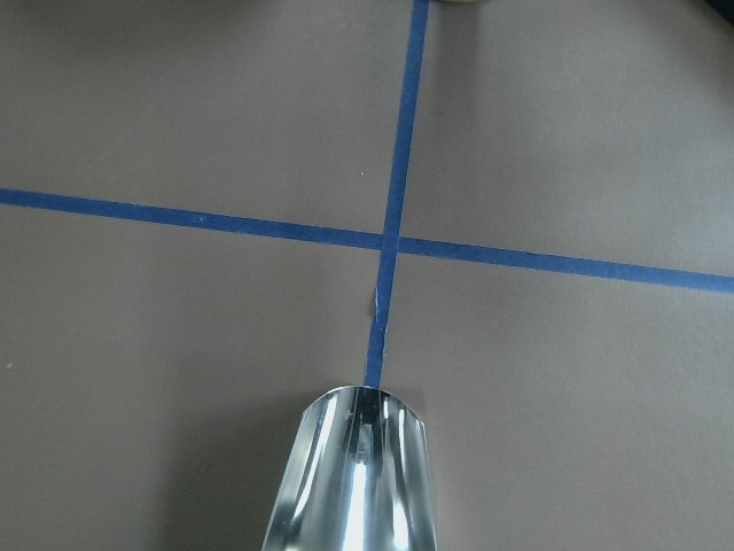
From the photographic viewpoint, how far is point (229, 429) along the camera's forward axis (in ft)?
1.070

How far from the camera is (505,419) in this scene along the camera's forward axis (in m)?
0.325

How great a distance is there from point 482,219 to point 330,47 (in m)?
0.145

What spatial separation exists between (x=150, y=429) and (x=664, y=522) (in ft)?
1.047

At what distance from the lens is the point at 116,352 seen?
0.329m

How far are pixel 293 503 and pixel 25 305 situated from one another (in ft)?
0.676

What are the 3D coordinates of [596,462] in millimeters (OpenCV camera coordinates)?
(139, 115, 323)

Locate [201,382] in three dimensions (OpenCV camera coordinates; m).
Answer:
(-0.103, 0.067, 0.328)

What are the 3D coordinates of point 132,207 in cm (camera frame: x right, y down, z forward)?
(-14.8, -4.2, 33.3)

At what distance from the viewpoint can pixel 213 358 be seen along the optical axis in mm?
328

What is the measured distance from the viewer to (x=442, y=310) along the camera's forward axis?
12.94 inches

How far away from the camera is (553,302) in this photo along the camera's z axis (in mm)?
328

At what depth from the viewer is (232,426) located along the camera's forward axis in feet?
1.071

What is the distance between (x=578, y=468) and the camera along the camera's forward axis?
1.060ft

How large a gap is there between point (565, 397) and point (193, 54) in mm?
318

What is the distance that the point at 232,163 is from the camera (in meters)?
0.334

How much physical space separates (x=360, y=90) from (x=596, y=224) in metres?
0.170

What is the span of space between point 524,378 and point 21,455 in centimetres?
31.4
